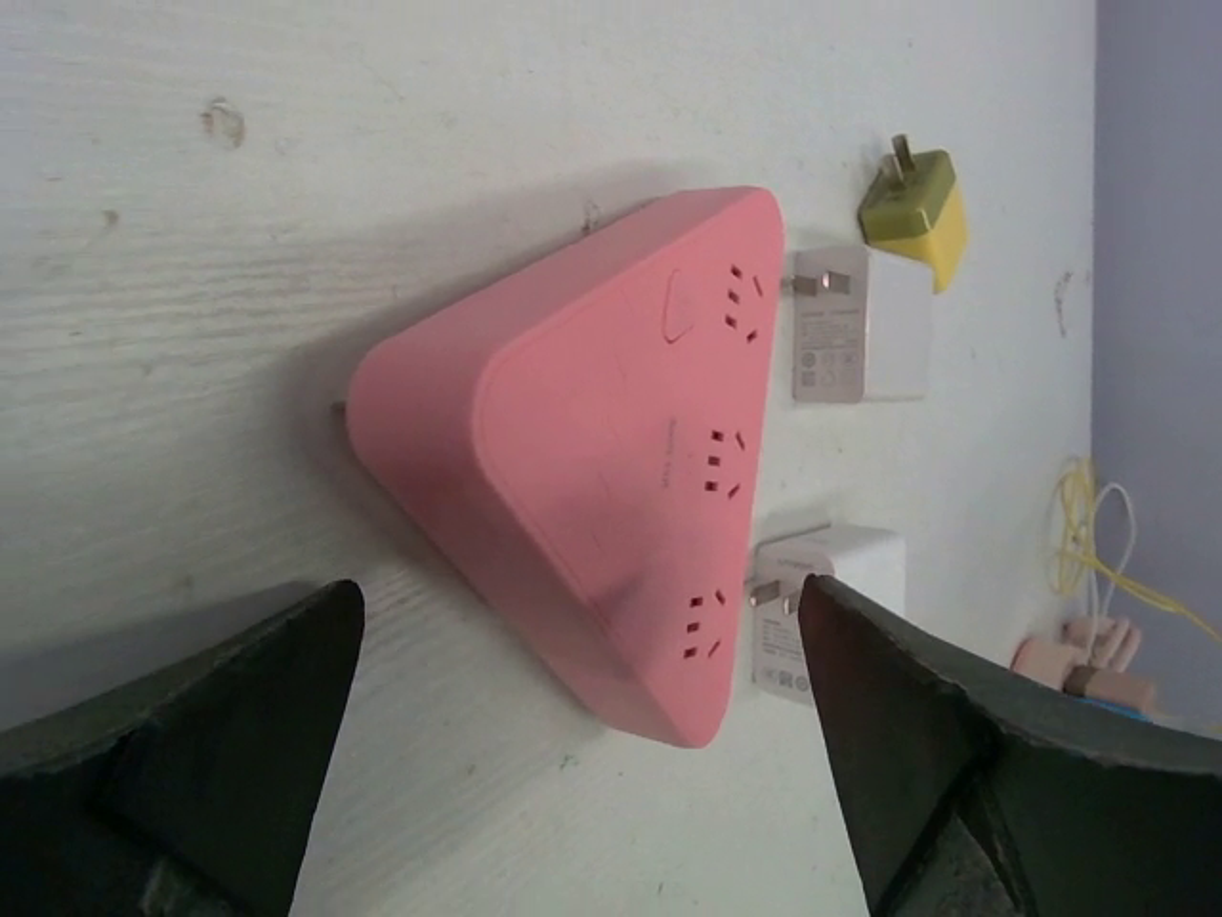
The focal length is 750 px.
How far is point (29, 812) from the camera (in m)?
0.063
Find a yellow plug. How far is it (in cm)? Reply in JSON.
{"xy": [909, 214], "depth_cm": 28.4}
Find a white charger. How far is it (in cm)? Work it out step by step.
Pixel: (863, 300)
Edge pixels: (863, 245), (863, 400)
Size in the image = 400 - 245 = 155 px
Physical size ≈ 5.2 cm
Distance = focal length × physical size / size in the image = 750 × 5.2 / 155 = 25.2 cm
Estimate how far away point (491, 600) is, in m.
0.164
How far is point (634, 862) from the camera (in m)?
0.226
